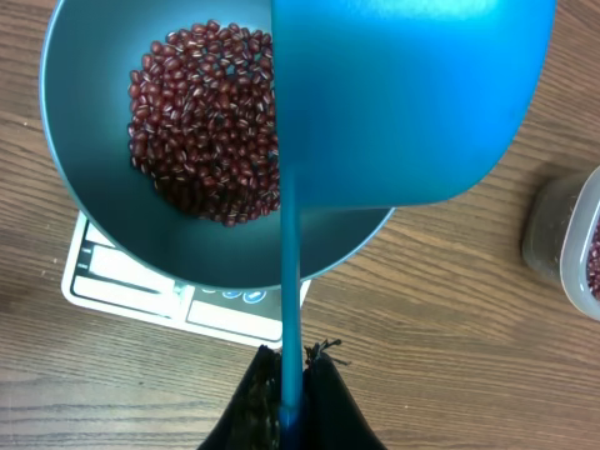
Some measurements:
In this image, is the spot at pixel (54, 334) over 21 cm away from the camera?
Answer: Yep
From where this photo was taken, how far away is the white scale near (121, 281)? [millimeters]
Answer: Approx. 258 mm
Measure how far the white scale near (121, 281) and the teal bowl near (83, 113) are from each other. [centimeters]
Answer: Approx. 11.6 cm
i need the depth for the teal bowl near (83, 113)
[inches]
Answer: Approx. 7.2 in
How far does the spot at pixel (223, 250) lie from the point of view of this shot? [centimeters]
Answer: Approx. 22.0 cm
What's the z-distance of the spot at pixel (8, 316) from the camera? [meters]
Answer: Approx. 0.263 m
